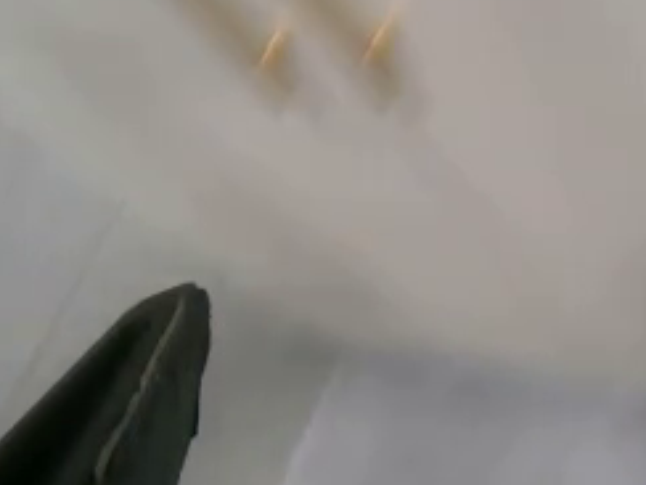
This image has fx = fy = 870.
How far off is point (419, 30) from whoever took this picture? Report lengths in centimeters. 48.5 cm
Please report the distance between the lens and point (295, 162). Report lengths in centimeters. 67.2 cm
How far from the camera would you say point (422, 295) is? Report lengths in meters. 0.775 m
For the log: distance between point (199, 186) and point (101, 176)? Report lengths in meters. 0.125 m
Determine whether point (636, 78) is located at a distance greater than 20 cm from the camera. yes
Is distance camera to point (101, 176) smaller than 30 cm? no
